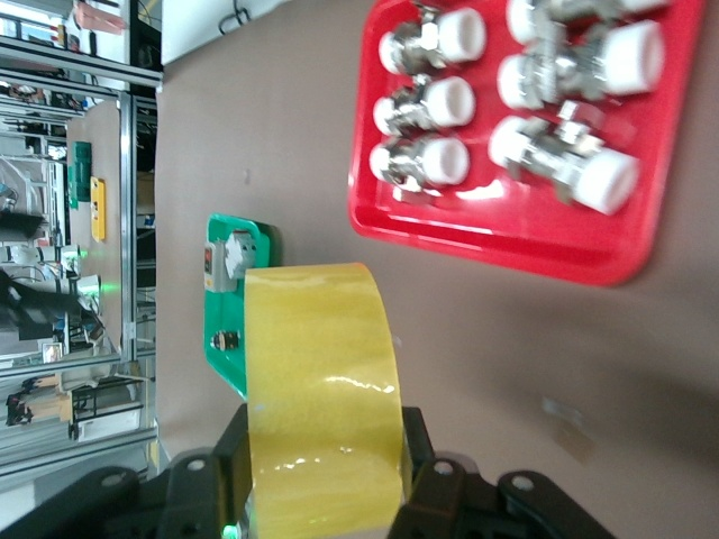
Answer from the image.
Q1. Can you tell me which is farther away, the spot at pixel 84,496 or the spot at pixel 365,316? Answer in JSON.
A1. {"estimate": "spot at pixel 365,316"}

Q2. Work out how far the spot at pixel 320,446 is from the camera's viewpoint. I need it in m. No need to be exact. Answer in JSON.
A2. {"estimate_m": 0.13}

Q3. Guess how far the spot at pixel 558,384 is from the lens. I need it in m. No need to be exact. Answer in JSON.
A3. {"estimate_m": 0.36}

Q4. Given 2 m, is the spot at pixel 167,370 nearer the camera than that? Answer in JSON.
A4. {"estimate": true}

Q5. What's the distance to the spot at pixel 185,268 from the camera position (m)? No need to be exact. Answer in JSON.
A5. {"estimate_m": 1.15}

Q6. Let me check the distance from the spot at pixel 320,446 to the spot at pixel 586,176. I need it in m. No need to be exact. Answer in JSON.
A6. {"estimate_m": 0.26}

